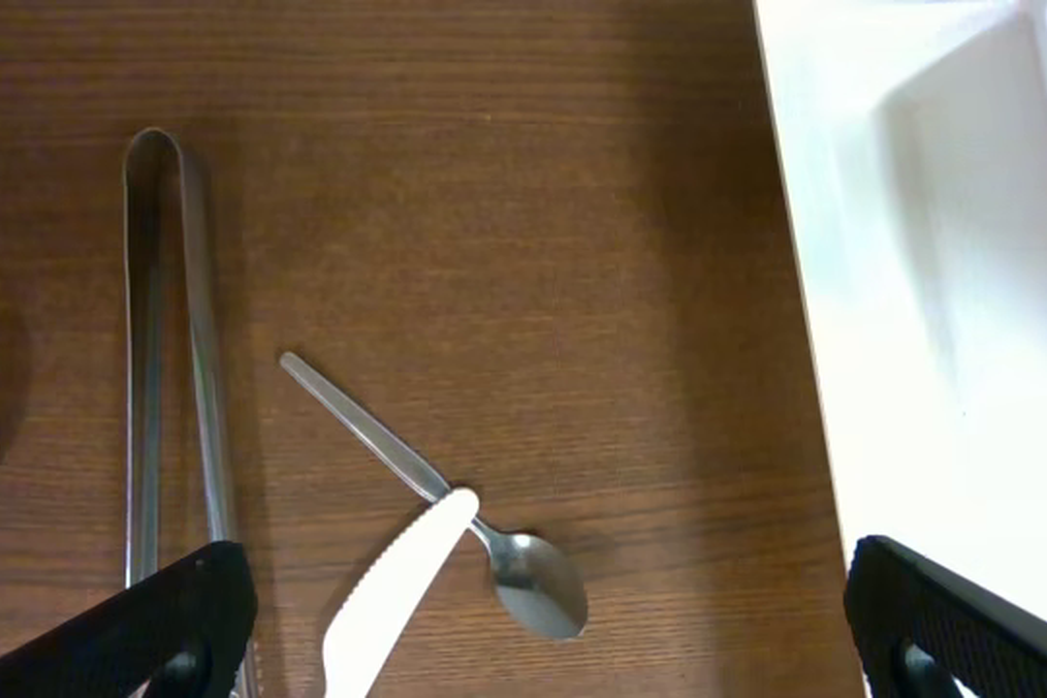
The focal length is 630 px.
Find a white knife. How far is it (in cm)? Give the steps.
Position in the image: (369, 621)
Opposite edges: (367, 574), (416, 604)
Span in the image = √((416 − 367)² + (604 − 574)²) = 57 px
Physical span ≈ 2.0 cm
Depth = focal length × physical span ÷ span in the image = 630 × 2.0 ÷ 57 = 22.1 cm
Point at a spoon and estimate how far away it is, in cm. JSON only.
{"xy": [541, 592], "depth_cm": 21.0}
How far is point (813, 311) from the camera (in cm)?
18.8
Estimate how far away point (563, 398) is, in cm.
23.1
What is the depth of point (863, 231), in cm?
24.1
